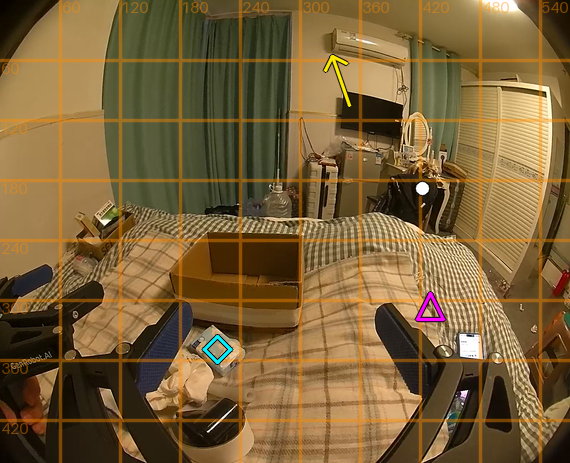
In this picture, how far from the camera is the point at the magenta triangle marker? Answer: 40.0 centimetres
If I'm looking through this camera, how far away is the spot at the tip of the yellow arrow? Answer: 172.9 centimetres
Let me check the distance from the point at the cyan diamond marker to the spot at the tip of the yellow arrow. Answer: 266.5 centimetres
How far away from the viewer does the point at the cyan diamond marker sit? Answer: 27.9 centimetres
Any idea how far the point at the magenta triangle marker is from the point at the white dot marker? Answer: 118.5 centimetres
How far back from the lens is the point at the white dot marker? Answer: 127.3 centimetres
